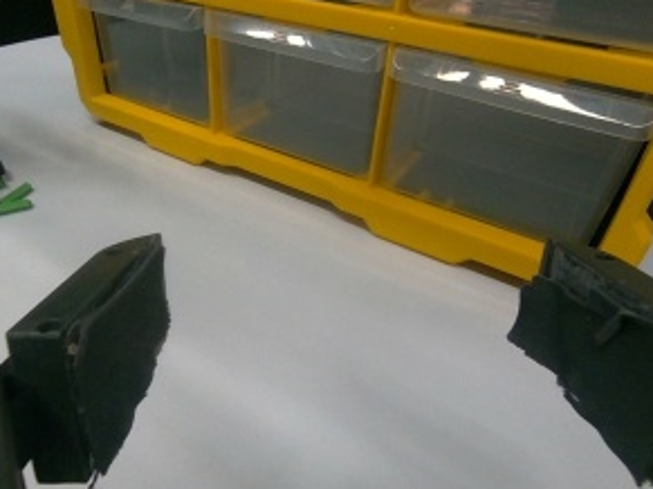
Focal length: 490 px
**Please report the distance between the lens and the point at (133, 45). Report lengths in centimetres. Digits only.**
33.7

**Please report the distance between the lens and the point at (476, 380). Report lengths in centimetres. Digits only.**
21.2

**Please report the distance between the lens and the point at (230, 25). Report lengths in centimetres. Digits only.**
27.6

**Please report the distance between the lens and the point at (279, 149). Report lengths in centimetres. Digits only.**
31.5

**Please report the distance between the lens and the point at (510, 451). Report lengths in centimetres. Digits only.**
18.6

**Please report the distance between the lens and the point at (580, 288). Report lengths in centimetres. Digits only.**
8.7

